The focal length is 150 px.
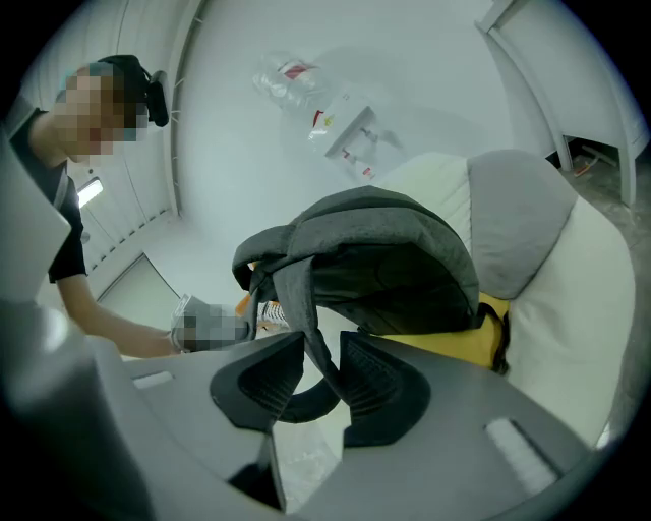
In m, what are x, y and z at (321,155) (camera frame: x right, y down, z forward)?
(-0.014, -0.395, 0.538)

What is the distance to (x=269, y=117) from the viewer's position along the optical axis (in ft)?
2.525

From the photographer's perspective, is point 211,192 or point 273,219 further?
point 211,192

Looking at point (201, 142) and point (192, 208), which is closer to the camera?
point (201, 142)

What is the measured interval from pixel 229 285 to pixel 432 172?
9.357ft

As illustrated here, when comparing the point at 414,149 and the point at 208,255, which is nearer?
the point at 414,149

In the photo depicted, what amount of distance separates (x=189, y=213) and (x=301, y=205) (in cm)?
248.2

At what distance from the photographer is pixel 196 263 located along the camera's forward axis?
217.7 centimetres

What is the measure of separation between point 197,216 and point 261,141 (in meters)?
2.008

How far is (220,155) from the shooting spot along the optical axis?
1126mm

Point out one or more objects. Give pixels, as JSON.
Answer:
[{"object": "grey pillow", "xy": [519, 214]}]

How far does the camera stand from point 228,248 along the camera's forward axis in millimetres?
2199

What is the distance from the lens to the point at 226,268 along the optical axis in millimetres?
2401

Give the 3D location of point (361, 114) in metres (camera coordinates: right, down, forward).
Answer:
(0.119, -0.466, 0.391)

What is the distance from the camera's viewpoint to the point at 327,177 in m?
0.902

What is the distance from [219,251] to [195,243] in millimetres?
470

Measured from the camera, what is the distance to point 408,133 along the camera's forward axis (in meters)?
0.386

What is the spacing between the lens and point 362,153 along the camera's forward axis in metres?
0.490
